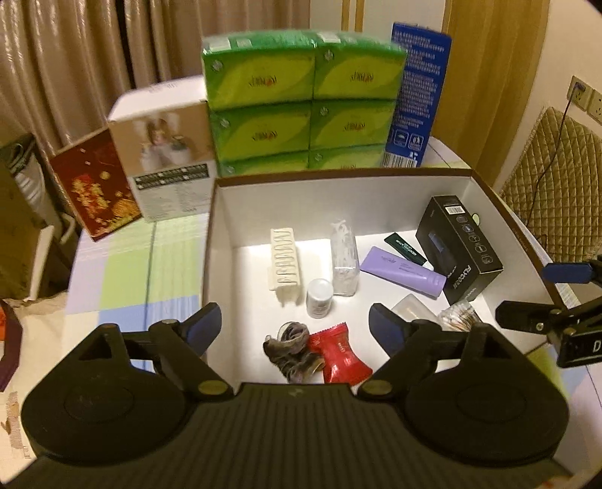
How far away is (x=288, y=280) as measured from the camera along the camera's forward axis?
0.292 metres

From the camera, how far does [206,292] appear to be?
20.8cm

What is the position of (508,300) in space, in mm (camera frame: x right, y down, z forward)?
(269, 77, 271)

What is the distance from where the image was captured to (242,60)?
0.873 ft

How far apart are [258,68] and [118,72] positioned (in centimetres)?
104.4

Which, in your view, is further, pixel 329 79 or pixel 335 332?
pixel 329 79

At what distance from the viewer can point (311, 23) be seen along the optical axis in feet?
3.139

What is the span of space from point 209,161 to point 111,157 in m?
0.141

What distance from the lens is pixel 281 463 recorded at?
0.038 meters

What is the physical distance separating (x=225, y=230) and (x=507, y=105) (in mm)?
905

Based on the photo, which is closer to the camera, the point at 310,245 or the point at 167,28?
the point at 310,245

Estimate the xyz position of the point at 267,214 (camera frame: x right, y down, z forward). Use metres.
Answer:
(-0.034, -0.031, 0.338)

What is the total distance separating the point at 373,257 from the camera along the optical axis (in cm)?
36.3

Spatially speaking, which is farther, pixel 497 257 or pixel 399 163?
pixel 399 163

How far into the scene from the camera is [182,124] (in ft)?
1.009

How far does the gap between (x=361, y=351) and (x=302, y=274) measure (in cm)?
12.2

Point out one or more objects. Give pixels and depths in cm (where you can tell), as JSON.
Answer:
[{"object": "upright small white bottle", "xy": [319, 299], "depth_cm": 27.8}, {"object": "white cardboard box", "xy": [220, 240]}]

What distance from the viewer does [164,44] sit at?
34.23 inches
